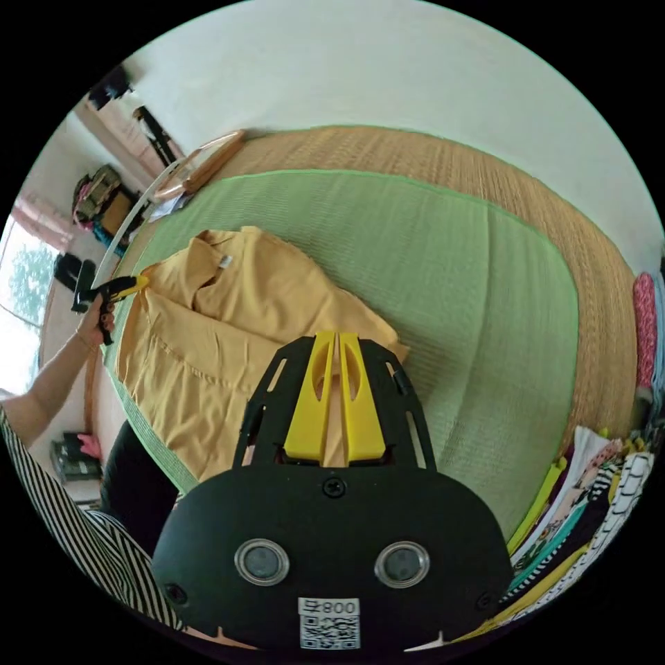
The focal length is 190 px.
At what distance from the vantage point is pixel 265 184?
0.469 m

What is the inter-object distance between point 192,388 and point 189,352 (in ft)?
0.279

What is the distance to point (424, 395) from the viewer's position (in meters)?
0.275

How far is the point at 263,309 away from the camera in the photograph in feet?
1.147

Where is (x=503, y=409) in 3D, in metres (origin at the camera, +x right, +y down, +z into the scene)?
(0.276, 0.116, 0.238)

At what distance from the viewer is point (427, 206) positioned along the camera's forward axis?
0.346 meters

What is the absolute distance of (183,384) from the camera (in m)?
0.362

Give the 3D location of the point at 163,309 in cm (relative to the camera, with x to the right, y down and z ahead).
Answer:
(-50.7, -8.9, 43.3)

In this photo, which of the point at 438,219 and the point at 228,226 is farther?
the point at 228,226

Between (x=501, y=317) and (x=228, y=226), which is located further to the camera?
(x=228, y=226)

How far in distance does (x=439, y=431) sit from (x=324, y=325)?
0.250m

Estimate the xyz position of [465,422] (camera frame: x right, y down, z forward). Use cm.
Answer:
(20.4, 13.1, 25.0)

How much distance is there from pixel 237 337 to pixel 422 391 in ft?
1.148

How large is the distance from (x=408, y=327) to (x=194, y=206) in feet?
2.991

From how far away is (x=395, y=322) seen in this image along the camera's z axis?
31.1 cm

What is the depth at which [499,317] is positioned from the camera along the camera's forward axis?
0.884 feet

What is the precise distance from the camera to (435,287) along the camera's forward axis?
307 mm

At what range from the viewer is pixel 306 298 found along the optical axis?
0.334 metres

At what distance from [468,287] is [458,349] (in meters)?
0.116

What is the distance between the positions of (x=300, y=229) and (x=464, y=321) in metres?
0.383
